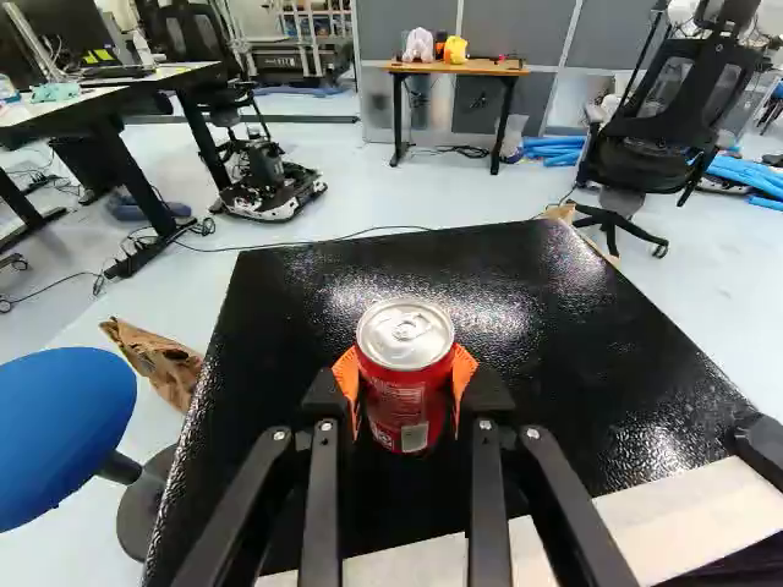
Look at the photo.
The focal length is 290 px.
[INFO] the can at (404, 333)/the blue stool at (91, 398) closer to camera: can
